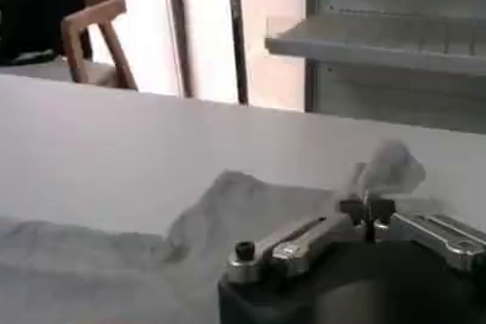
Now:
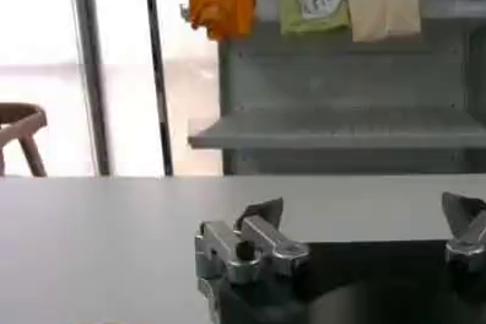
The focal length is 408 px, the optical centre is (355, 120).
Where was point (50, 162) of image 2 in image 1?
[135, 52]
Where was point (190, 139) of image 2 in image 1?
[268, 42]
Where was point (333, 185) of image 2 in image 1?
out of view
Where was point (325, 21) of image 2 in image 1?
out of view
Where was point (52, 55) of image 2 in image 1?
out of view
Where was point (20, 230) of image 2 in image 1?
out of view
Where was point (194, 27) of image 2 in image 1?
out of view
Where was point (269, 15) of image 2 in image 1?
out of view
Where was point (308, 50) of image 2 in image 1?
out of view
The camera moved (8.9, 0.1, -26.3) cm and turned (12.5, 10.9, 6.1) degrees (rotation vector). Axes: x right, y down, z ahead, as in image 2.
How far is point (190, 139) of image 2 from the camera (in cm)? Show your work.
Same point in image 1: (268, 42)
Lens distortion: small
Corrected for the turn = (268, 42) rotated by (-12.5, -10.9, -6.1) degrees = (181, 144)
Disparity in x = 181 - 190 = -9 px, too small to triangulate
Estimated depth ≈ 120.1 cm
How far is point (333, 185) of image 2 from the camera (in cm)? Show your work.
Same point in image 1: out of view, so can't triangulate
Estimated depth ≈ 60.0 cm
